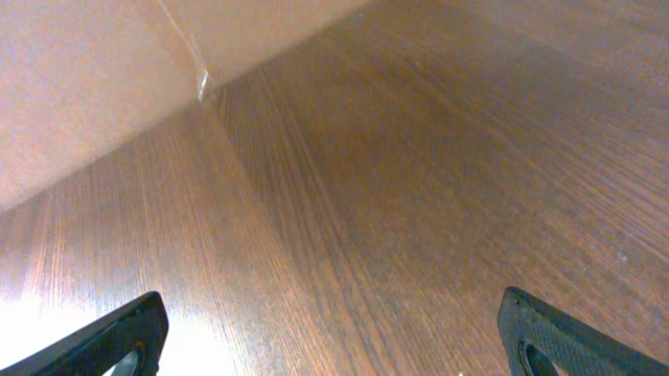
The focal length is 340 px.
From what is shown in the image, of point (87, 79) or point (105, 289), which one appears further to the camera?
point (87, 79)

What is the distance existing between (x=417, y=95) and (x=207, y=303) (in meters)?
0.251

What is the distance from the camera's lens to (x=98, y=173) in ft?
1.258

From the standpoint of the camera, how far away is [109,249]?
30.4 cm

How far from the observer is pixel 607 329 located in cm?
17.0

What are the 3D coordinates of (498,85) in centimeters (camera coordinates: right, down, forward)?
(14.3, -9.2, 29.7)

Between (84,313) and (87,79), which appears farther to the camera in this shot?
(87,79)

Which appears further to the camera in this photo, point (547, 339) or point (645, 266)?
point (645, 266)

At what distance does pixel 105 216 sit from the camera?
1.093 feet

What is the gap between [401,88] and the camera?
331 millimetres

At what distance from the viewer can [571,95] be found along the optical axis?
0.268 m

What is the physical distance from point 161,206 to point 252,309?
156mm

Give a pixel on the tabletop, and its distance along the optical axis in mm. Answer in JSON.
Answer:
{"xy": [419, 157], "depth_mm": 272}

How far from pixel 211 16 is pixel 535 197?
0.368 metres

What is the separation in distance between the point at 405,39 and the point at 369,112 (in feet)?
0.406

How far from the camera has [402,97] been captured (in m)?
0.322

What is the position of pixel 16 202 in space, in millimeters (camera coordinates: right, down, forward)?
(-367, 15, 386)

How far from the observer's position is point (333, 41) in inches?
16.65
